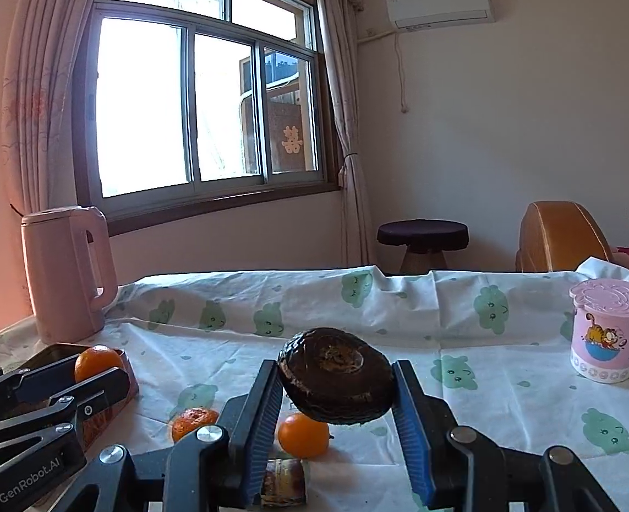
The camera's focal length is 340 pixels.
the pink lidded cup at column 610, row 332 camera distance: 8.7 in.
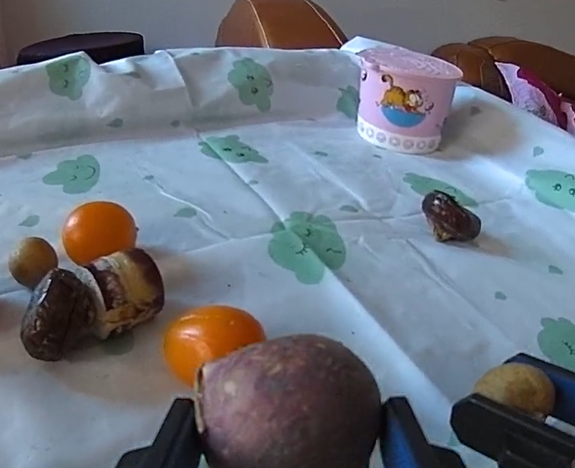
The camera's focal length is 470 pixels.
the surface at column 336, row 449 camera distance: 3.7 in.
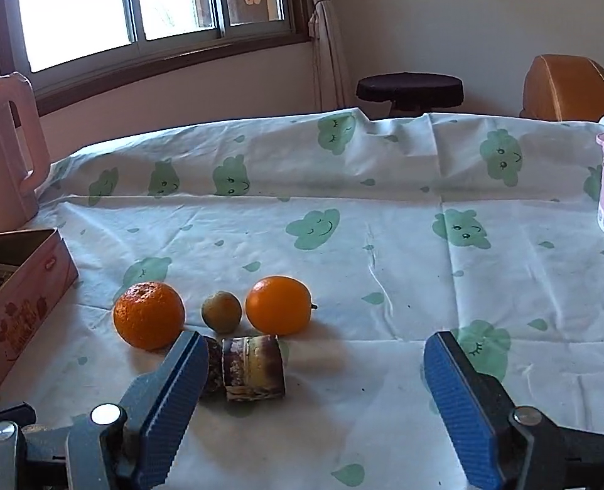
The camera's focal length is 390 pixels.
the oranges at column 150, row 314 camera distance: 8.6 in.
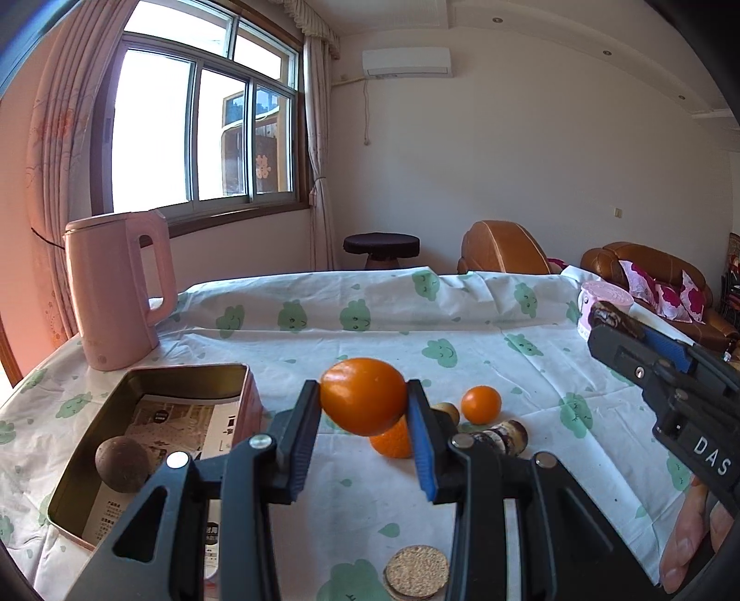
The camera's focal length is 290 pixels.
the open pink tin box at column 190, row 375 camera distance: 9.6 in.
